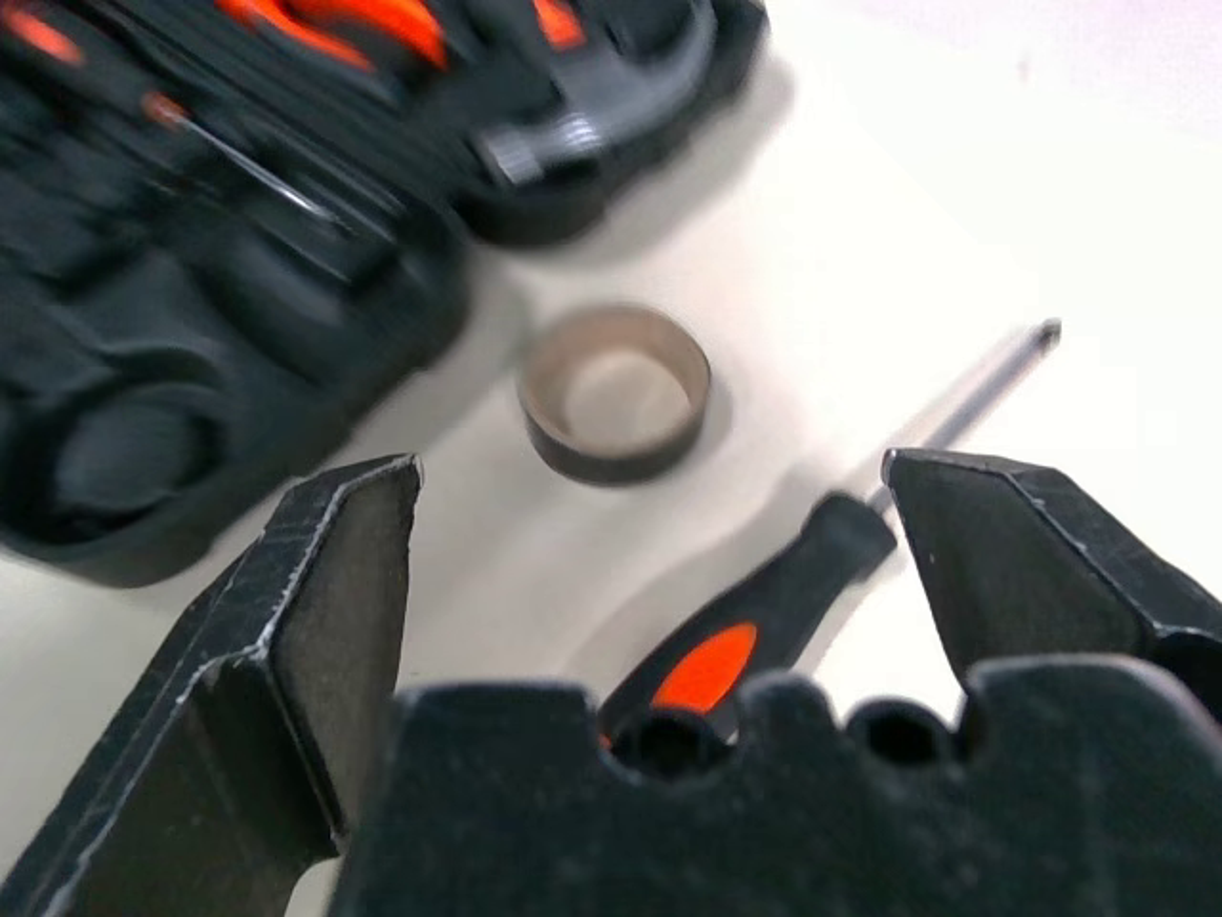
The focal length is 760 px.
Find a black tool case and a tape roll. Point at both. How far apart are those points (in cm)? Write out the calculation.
Black tool case: pixel (201, 335), depth ≈ 20.3 cm
Tape roll: pixel (587, 335), depth ≈ 21.8 cm
Offset across the image ≈ 10.5 cm
Depth offset = 21.8 − 20.3 = 1.5 cm
Total distance = √(offset across the image² + depth offset²) = √(10.5² + 1.5²) = 10.6 cm
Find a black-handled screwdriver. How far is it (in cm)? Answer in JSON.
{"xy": [760, 621], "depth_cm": 17.8}
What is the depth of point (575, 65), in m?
0.256
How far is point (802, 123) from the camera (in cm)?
26.8
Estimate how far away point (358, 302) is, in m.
0.213
